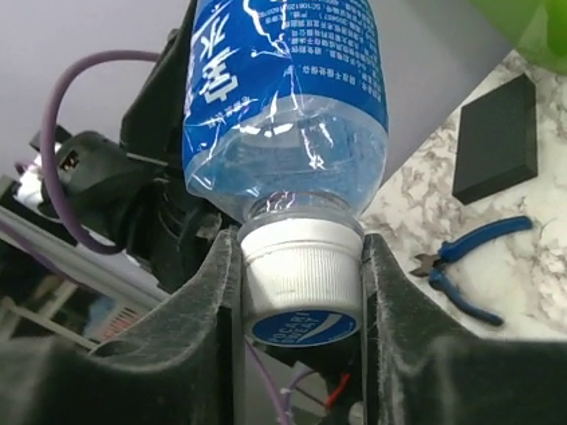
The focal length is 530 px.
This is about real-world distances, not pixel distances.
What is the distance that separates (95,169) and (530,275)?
1.289 ft

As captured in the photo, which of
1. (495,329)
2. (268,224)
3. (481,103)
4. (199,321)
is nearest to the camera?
(199,321)

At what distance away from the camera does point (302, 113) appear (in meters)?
0.13

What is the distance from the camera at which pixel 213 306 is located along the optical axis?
95 millimetres

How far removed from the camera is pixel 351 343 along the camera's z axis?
608mm

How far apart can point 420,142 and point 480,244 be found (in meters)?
0.31

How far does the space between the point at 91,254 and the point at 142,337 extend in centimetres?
81.4

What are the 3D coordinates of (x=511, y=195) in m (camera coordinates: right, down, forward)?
(0.255, -0.019, 0.566)

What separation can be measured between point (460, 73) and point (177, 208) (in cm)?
60.9

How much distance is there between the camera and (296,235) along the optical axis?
126 millimetres

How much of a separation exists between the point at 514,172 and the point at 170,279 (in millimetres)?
396

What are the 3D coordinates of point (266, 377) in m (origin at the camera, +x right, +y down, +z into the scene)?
(-0.021, 0.211, 0.696)

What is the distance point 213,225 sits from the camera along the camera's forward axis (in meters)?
0.31

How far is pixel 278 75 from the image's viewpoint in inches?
5.22

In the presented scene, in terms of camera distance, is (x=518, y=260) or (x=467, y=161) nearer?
(x=518, y=260)

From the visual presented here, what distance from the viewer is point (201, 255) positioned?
12.92 inches

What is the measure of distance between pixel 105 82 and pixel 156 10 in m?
0.12

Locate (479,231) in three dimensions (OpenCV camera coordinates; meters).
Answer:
(0.211, 0.021, 0.551)

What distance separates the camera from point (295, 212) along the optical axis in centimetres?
13.0

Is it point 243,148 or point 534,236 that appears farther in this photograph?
point 534,236

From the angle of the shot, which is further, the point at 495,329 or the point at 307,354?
the point at 307,354

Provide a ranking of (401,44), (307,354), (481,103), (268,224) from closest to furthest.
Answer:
(268,224) < (307,354) < (481,103) < (401,44)

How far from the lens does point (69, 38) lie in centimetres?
69.4
